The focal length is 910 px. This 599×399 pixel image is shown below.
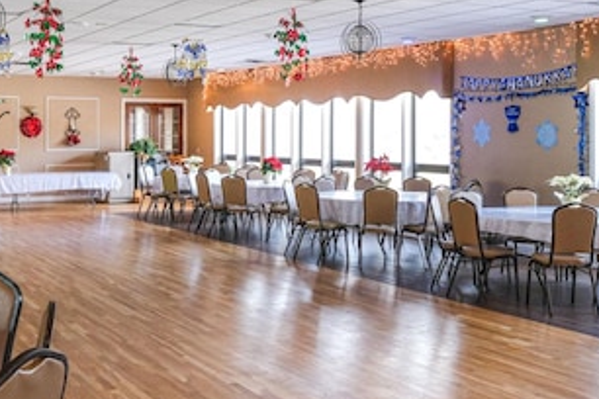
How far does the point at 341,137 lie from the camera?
16251 millimetres

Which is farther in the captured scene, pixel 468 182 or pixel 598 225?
pixel 468 182

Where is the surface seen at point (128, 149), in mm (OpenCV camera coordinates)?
(-3891, -1135, 20532)

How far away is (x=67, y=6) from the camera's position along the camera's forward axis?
31.1 feet

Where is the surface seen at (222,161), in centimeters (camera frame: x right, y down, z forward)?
(-173, -85, 2029)

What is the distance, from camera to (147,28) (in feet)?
37.0

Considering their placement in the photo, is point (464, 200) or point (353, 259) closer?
point (464, 200)

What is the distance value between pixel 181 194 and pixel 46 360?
12501 millimetres

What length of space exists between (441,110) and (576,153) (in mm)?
3215

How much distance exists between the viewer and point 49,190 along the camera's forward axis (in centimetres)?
1766

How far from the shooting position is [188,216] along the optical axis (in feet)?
52.5

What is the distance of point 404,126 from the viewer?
47.7ft

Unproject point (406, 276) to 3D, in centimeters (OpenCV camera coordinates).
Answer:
(109, 79, 945)

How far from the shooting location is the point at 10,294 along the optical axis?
3.56 meters

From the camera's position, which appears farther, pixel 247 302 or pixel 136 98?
pixel 136 98

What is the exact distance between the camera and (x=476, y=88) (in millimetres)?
12365

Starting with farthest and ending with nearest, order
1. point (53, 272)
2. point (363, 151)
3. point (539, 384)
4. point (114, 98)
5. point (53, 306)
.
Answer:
1. point (114, 98)
2. point (363, 151)
3. point (53, 272)
4. point (539, 384)
5. point (53, 306)

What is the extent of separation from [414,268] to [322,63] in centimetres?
639

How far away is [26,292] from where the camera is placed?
8282 millimetres

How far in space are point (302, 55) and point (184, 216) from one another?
6.60 meters

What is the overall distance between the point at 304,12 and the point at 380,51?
14.5ft

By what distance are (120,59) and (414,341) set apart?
34.3 feet

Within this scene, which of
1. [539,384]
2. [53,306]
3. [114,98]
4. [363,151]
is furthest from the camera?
[114,98]
